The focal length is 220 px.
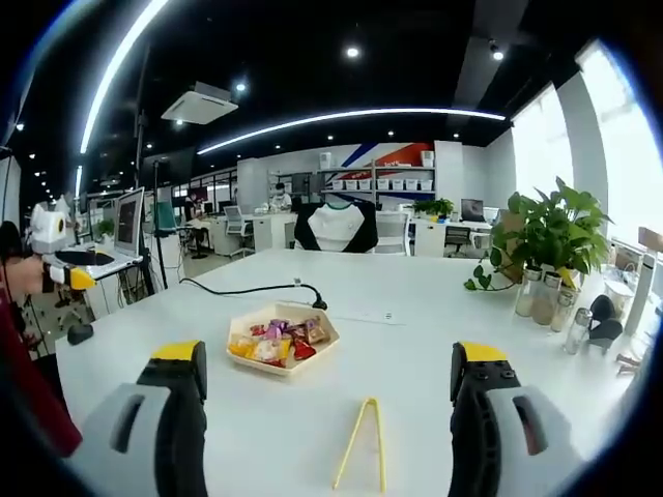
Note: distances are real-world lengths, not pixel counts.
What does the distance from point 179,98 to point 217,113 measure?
29.09 inches

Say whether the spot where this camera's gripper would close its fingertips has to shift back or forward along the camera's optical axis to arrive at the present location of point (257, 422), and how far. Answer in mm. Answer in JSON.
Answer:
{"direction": "forward", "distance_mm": 70}

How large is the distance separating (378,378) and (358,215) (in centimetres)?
96.6

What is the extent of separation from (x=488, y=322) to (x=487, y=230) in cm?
240.1

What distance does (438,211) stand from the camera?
2.731 meters

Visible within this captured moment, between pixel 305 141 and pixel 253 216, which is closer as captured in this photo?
pixel 253 216

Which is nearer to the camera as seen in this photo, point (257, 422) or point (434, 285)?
point (257, 422)

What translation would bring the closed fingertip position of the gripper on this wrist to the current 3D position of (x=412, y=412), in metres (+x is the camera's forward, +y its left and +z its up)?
(0.081, -0.099, -0.162)

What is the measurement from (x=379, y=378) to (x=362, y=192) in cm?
486.3

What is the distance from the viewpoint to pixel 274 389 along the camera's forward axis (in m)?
0.262

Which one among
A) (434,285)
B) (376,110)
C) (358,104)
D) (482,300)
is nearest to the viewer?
(482,300)

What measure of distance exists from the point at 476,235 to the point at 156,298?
2748 millimetres

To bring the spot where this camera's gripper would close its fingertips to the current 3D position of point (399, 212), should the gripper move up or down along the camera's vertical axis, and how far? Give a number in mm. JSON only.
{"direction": "up", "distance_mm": 429}

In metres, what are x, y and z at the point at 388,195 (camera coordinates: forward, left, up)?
(4.634, -1.344, 1.154)

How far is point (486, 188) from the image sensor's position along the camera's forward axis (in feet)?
12.392

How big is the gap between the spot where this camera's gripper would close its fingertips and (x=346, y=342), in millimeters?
287

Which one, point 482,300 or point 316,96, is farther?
point 316,96

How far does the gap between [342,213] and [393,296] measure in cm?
72.1

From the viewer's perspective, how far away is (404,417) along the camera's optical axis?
20.3cm

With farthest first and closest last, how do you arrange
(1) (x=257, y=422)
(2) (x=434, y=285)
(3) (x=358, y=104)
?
(3) (x=358, y=104) > (2) (x=434, y=285) > (1) (x=257, y=422)

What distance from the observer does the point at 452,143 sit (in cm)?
389.5

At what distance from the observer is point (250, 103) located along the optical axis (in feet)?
9.827

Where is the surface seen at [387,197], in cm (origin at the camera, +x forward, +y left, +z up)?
(465.2, -132.3, 110.9)

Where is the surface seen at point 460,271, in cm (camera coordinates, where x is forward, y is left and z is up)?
(73.3, -51.2, -9.6)

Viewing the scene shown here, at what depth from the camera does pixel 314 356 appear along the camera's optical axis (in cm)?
30.3

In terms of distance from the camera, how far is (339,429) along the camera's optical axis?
19.6 cm

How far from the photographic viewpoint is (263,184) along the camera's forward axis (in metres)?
5.755
